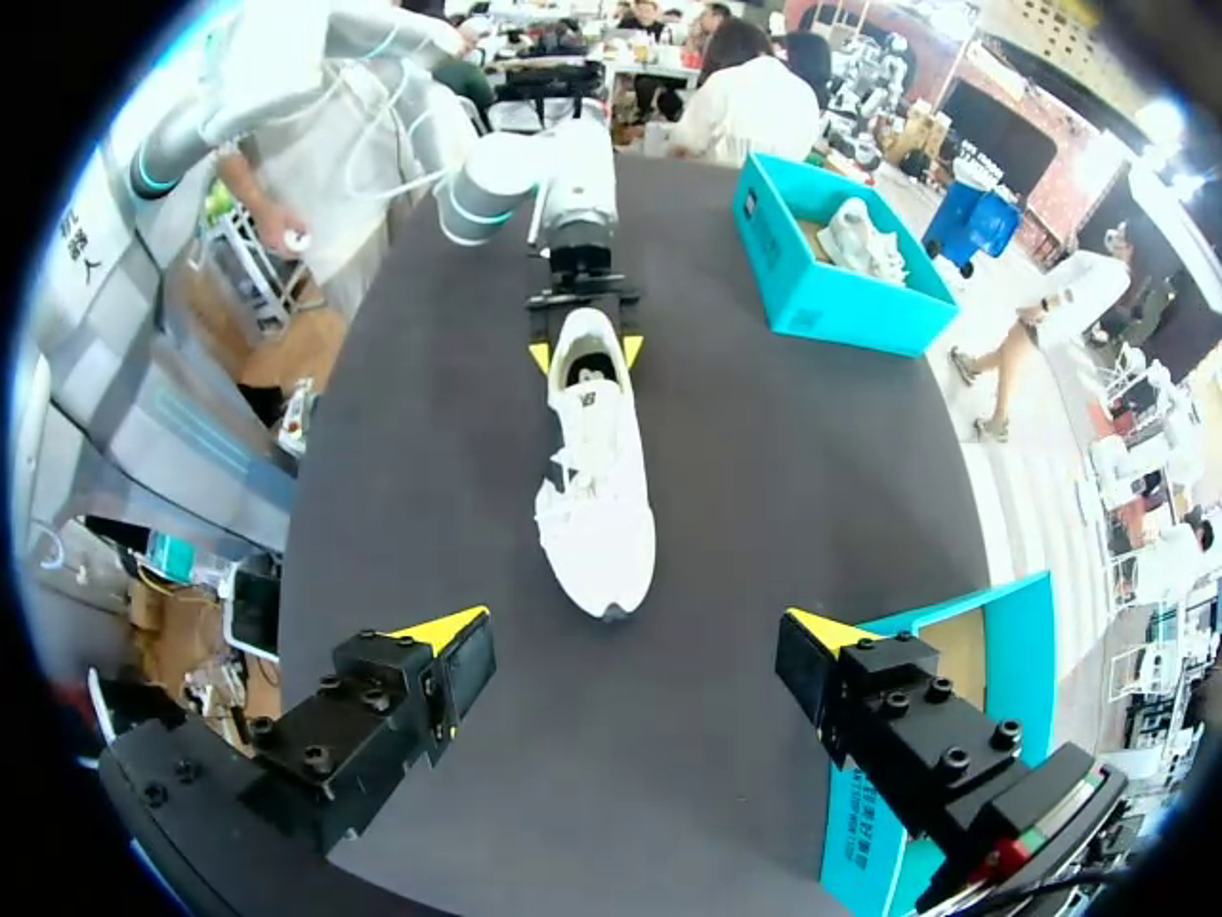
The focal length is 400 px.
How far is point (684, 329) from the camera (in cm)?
52.1
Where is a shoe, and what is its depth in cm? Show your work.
Position in the image: (592, 501)
Edge pixels: (549, 472), (641, 457)
Apparent size = sqrt((641 - 549)^2 + (472 - 457)^2) = 93 px
Physical size: about 8.7 cm
Distance = focal length * physical size / apparent size = 400 * 8.7 / 93 = 37.4 cm
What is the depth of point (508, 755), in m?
0.308
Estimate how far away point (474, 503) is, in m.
0.403
